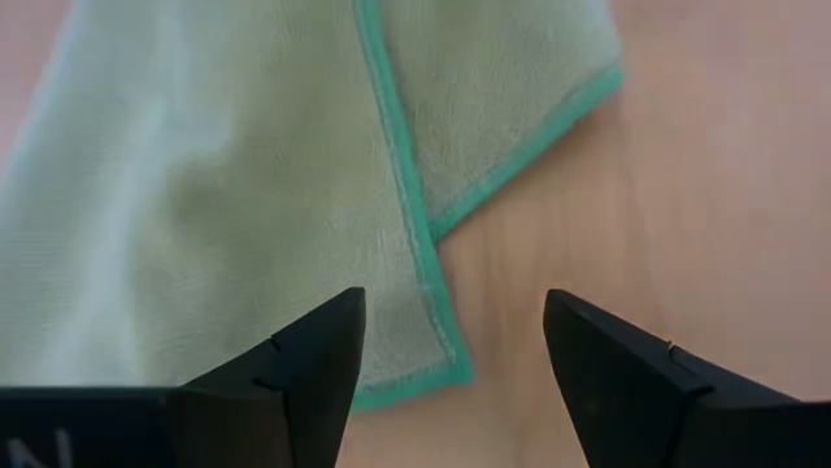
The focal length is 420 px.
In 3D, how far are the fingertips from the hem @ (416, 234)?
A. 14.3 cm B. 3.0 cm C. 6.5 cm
B
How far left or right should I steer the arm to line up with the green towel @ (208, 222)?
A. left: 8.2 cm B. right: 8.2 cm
A
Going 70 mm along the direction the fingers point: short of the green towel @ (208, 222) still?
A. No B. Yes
A
